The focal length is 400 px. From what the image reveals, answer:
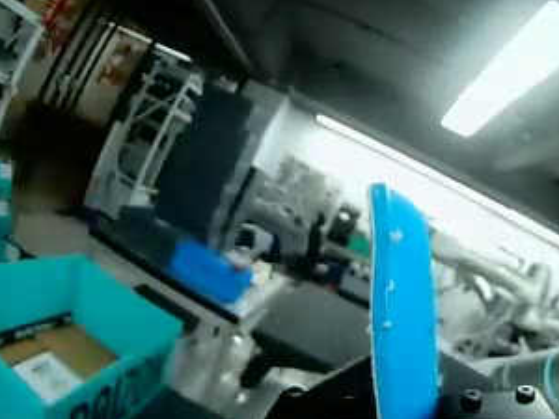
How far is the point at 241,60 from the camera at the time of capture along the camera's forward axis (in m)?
4.709

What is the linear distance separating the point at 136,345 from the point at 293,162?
419.8 cm

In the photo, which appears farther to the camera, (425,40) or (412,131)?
(412,131)

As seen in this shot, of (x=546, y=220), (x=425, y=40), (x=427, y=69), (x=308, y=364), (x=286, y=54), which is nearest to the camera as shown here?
(x=308, y=364)

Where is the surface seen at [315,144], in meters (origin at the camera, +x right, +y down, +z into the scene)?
(0.442, -0.815, 4.915)

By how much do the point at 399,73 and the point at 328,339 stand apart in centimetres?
317.2

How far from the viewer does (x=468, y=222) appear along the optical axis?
4461 millimetres

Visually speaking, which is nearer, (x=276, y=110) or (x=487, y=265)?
(x=487, y=265)

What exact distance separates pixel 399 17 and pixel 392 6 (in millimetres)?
133

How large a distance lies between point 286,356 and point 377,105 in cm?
387.7

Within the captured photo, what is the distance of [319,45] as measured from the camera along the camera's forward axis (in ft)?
14.273

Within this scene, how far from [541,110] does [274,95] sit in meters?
3.254

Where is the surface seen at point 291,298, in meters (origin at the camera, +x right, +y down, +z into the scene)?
(0.053, 0.469, 2.064)

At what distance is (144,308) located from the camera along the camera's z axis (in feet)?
2.533

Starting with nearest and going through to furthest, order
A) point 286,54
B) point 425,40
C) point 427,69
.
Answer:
1. point 425,40
2. point 427,69
3. point 286,54

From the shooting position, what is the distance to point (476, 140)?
424.1 centimetres

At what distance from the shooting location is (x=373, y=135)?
4564mm

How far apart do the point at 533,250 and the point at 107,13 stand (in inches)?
241.56

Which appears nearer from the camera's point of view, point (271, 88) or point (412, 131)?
point (412, 131)

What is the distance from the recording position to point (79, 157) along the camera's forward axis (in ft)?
14.364

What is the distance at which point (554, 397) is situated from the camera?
0.374m

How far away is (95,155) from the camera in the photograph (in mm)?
4505

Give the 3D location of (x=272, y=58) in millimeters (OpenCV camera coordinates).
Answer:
(-167, -1836, 4651)
